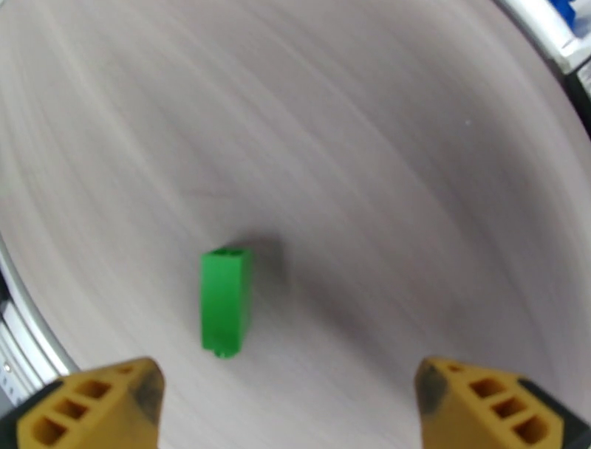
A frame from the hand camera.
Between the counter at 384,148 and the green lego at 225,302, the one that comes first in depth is the green lego.
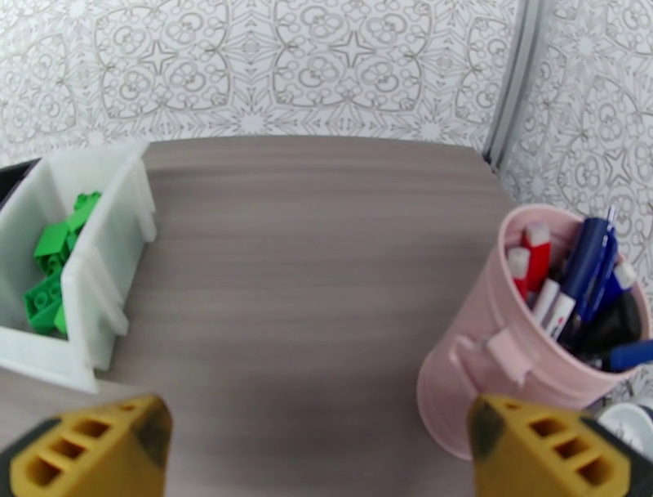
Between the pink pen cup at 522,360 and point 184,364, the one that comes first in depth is the pink pen cup at 522,360.
